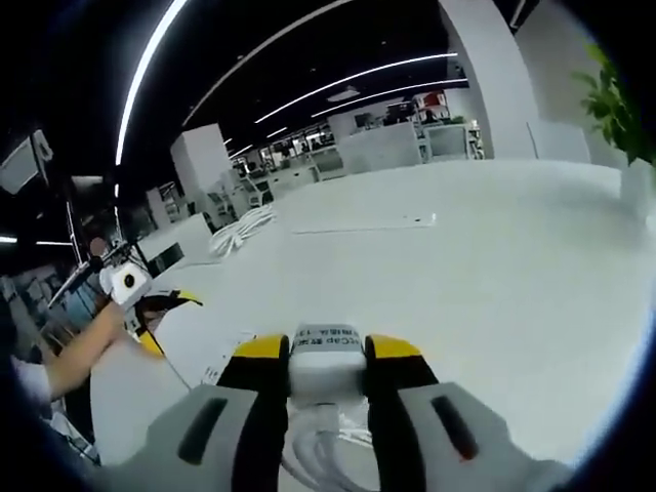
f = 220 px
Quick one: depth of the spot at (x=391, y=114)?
390.0 centimeters.
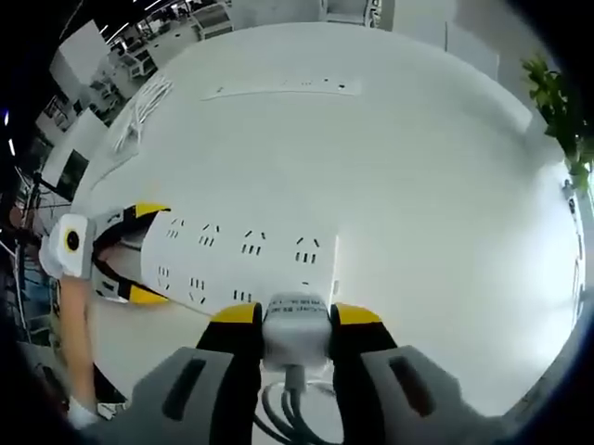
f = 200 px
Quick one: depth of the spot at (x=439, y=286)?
15.9 centimeters.
